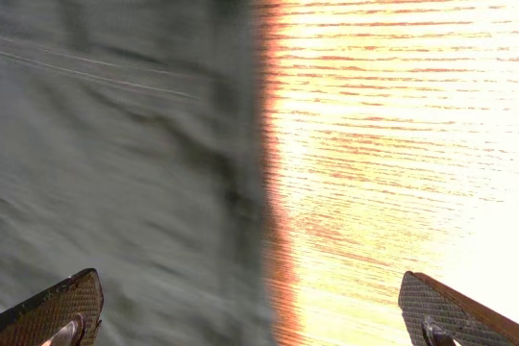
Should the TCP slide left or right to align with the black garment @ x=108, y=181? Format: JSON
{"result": "left"}
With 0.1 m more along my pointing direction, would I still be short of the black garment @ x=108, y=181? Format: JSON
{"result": false}
